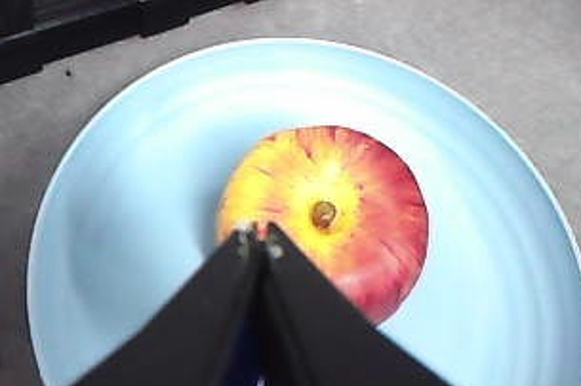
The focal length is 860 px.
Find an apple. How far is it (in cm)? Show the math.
Position in the image: (340, 191)
Edge pixels: (244, 160), (423, 257)
Apparent span = √((423 - 244)² + (257 - 160)²) = 204 px
True span ≈ 7.2 cm
Distance = focal length · true span / apparent span = 860 · 7.2 / 204 = 30.4 cm
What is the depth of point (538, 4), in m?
0.43
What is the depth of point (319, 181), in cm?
30.8
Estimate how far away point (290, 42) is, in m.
0.37
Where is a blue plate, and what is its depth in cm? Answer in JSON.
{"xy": [496, 314], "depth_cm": 32.6}
